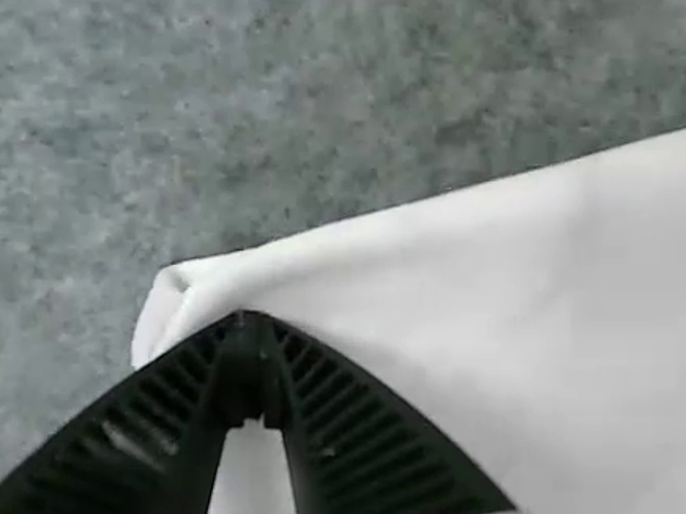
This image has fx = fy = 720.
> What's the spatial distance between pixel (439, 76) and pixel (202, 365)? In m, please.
0.058 m
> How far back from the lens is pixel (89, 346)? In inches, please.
4.5 in
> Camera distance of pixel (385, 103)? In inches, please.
4.4 in
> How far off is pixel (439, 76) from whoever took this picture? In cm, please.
11.3 cm
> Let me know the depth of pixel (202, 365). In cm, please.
10.9 cm
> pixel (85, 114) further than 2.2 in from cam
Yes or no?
yes
